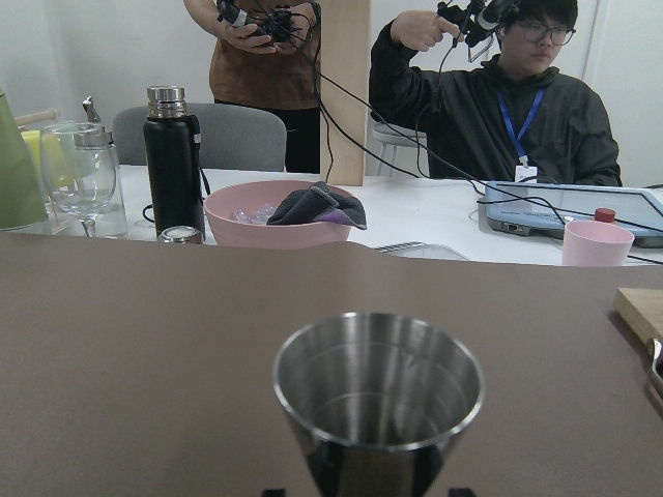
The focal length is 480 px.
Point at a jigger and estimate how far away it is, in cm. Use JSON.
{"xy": [378, 390], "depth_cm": 13.7}
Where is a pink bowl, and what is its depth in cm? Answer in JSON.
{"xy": [247, 197], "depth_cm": 68.7}
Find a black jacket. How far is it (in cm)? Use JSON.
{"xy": [452, 106], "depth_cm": 127.5}
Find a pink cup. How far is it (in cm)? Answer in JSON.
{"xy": [593, 242], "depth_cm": 55.6}
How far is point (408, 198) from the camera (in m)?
0.973
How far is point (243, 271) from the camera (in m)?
0.414
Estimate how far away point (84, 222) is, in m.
0.569
